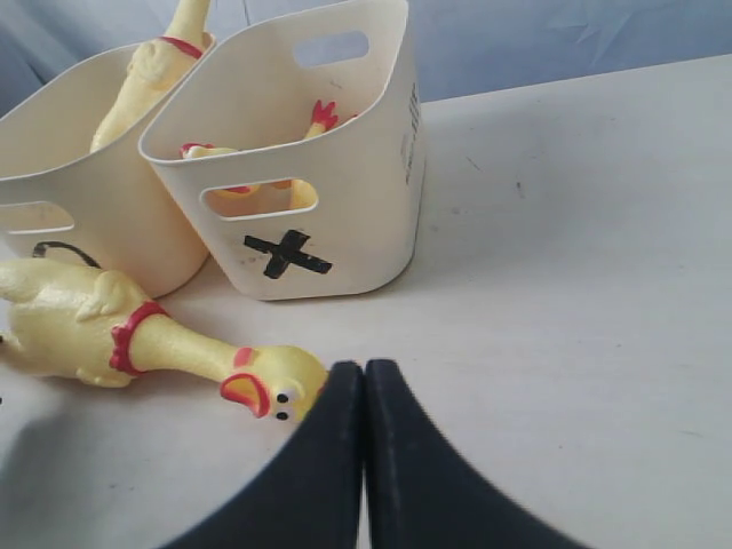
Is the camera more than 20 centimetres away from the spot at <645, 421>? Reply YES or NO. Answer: YES
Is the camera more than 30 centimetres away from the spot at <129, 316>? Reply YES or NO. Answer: YES
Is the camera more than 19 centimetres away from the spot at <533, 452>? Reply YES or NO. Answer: YES
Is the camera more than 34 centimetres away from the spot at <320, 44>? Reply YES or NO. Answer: YES
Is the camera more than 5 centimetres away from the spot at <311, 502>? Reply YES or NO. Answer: YES
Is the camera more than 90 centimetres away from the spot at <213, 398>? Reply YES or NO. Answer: NO
